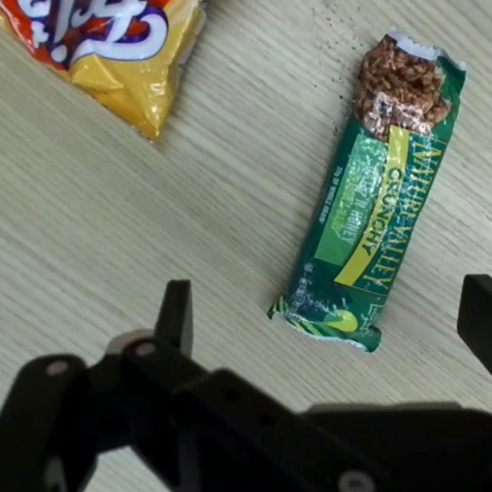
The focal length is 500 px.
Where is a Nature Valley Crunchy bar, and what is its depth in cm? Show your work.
Location: (372, 199)
Endpoints: (320, 337), (429, 46)
Size in the image = √((429 - 320)² + (337 - 46)²) = 311 px
Real size ≈ 12.3 cm
Depth = focal length × real size / size in the image = 500 × 12.3 / 311 = 19.8 cm
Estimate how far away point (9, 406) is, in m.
0.097
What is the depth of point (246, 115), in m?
0.216
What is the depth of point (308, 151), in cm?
21.8
